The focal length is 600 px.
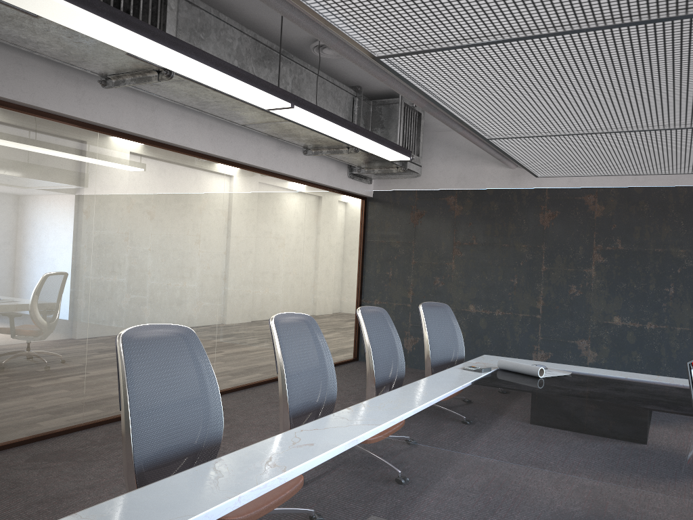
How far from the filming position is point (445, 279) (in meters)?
8.32

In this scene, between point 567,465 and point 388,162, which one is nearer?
point 567,465

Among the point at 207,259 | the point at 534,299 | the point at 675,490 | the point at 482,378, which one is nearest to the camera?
the point at 675,490

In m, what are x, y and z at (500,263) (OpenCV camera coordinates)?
(2.04, 0.05, 7.96)

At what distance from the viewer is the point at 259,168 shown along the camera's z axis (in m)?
6.61

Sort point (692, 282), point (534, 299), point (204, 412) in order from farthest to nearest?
1. point (534, 299)
2. point (692, 282)
3. point (204, 412)

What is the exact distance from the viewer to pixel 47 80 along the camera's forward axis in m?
4.30

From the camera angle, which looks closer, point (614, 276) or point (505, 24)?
point (505, 24)

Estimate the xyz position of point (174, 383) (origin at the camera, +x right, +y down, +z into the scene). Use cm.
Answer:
(-66, 47, 231)

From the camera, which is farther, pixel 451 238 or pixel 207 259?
pixel 451 238

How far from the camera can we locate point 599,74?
258cm

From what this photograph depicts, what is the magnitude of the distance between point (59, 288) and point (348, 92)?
11.0 ft

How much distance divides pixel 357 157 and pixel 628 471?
5241 mm

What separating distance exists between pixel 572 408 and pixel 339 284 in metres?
5.41

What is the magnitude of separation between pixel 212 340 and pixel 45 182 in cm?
236

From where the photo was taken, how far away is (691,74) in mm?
2522

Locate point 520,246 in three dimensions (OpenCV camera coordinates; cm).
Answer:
(227, -17, 784)

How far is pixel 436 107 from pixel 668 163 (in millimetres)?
1836

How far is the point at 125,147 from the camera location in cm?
508

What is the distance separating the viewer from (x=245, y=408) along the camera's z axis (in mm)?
5770

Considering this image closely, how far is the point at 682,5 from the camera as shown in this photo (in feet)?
6.19

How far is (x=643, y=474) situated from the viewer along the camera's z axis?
7.07ft

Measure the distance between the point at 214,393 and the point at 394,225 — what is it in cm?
645
